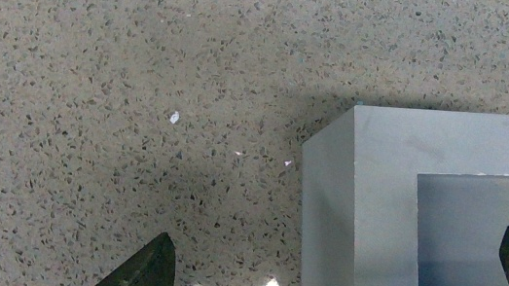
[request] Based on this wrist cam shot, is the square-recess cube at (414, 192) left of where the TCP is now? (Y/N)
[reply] N
